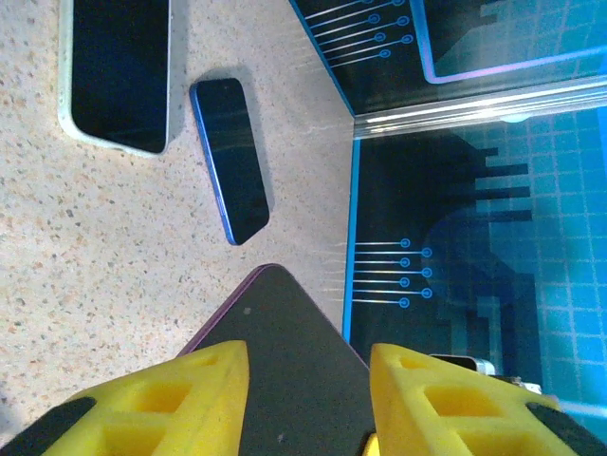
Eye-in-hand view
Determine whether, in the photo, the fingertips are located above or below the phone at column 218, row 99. below
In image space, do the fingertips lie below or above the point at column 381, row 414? above
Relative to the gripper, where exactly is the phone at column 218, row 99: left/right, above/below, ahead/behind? left 80mm; up 26mm; forward 268mm
